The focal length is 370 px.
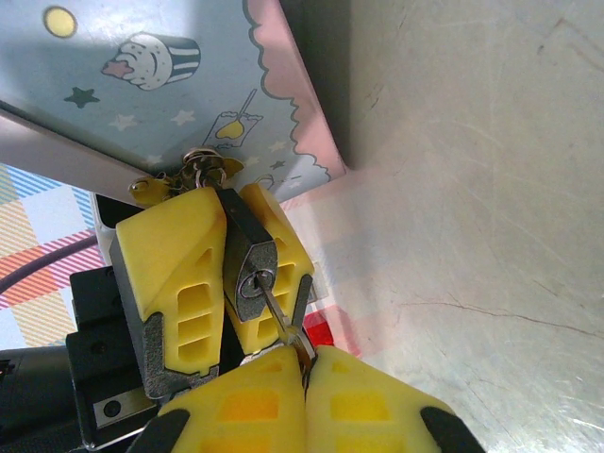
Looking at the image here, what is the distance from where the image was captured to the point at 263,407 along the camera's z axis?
71mm

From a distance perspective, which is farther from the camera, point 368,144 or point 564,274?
point 368,144

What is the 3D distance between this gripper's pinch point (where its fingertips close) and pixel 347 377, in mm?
21

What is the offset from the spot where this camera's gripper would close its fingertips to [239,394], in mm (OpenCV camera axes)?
(-13, -3, -22)

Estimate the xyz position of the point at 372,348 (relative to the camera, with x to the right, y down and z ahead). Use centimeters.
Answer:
(6.0, 9.7, 29.7)

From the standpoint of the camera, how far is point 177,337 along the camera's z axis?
4.51 inches

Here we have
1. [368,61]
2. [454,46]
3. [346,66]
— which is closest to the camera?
[454,46]

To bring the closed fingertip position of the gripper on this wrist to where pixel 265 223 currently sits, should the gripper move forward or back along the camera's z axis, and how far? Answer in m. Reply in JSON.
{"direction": "forward", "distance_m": 0.022}

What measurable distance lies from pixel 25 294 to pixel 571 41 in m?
0.82

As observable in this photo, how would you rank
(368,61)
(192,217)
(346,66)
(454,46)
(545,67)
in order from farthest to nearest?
(346,66)
(368,61)
(192,217)
(454,46)
(545,67)

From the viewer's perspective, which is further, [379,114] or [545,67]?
[379,114]

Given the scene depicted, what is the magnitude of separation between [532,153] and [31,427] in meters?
0.24

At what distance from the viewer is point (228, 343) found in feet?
0.47

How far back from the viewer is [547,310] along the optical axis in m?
0.09

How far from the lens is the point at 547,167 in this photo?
74 mm

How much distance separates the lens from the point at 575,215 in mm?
72

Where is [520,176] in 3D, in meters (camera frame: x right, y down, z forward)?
(0.050, -0.011, 0.082)

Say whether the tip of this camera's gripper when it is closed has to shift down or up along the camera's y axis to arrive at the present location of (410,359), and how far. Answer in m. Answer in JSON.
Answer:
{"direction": "down", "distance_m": 0.039}

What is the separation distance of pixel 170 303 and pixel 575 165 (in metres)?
0.10

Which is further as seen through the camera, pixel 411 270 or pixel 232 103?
pixel 411 270

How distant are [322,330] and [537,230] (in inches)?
18.65

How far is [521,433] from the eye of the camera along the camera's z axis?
0.12 metres

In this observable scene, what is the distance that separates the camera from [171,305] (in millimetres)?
106

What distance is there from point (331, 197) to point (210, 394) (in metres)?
0.20

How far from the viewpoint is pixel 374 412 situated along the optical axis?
0.218 ft

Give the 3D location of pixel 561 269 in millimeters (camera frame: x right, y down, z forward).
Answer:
(57, 9, 80)

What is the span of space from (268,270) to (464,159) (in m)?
0.06
